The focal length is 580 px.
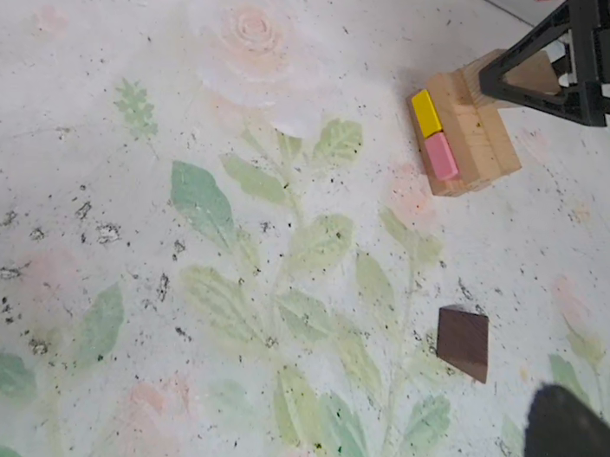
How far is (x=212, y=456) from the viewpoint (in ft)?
0.950

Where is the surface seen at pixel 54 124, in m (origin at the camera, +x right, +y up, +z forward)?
(-0.128, 0.050, 0.284)

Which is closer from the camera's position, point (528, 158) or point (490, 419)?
point (490, 419)

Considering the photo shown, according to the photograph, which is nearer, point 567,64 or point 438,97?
point 567,64

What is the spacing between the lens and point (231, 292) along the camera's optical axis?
0.317 m

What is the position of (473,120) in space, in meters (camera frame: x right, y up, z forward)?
(0.115, 0.072, 0.410)

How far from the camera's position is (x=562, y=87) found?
1.158ft

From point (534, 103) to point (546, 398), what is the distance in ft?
0.976

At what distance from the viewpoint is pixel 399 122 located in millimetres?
435

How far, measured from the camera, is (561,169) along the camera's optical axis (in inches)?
21.22

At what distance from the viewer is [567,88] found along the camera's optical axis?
34.8 cm

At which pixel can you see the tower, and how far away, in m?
(470, 147), 0.398 m

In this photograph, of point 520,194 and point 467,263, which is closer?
point 467,263

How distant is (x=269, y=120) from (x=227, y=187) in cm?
5.7

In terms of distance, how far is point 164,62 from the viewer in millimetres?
332

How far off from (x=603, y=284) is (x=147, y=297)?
386mm

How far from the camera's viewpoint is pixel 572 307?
0.481m

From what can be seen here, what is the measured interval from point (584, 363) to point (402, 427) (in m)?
0.183
